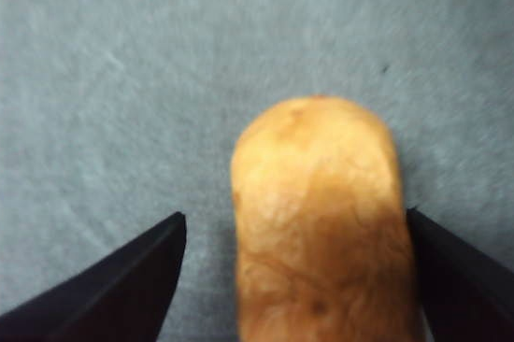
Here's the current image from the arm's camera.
1. How far are the fingers' ends from the potato near (326, 261)? Round it.
about 0.03m
